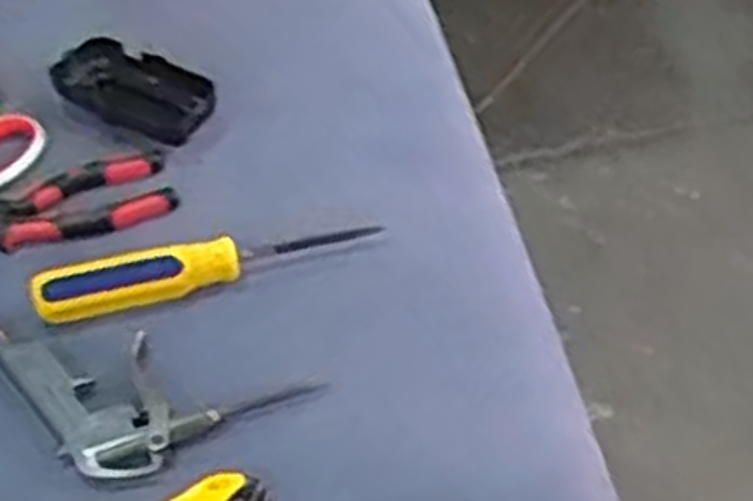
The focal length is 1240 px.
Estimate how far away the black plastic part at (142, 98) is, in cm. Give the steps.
Opposite edges: (54, 62), (208, 119)
Actual size ≈ 10.5 cm
Size in the image = √((208 - 54)² + (119 - 62)²) = 164 px
Distance = focal length × actual size / size in the image = 1240 × 10.5 / 164 = 79.4 cm
